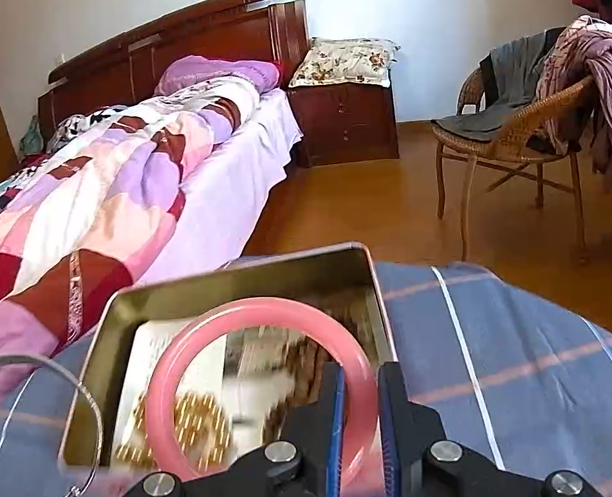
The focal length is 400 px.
Operator: Which is farther away in this picture, the point at (258,240) or the tin near (224,279)?
Robot: My answer is the point at (258,240).
Operator: Say the depth of the point at (131,80). A rough figure will do.
Robot: Approximately 2114 mm.
Operator: Of the point at (508,357) and the point at (291,66), which sits deeper in the scene?
Robot: It would be the point at (291,66).
